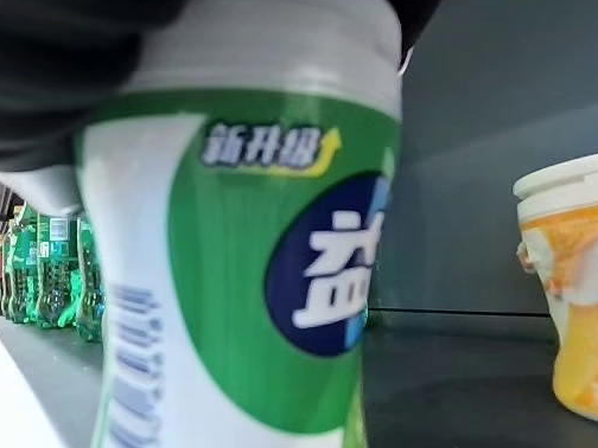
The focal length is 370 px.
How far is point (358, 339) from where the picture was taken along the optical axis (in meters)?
0.07

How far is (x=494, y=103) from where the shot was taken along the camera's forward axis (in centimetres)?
32.8

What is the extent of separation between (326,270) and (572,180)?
155mm

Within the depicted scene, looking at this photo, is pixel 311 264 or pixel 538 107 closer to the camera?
pixel 311 264

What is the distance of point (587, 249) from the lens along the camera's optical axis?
162 millimetres

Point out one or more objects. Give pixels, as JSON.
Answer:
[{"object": "jar", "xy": [245, 274]}]

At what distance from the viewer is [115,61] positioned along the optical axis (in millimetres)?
51

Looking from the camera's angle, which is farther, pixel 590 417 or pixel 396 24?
pixel 590 417

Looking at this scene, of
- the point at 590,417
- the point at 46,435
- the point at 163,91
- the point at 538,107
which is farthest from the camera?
the point at 538,107

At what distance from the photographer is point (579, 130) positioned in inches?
11.13

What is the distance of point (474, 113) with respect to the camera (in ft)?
1.12

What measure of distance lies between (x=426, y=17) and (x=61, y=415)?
14.0cm

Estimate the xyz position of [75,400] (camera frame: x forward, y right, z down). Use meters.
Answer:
(0.120, -0.075, 0.059)

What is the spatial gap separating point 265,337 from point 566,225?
0.16m

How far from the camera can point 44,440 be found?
104 millimetres

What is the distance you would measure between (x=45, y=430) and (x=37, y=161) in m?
0.09

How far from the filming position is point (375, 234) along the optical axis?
66mm

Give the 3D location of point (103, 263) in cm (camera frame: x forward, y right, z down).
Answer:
(6.1, -3.3, 0.7)
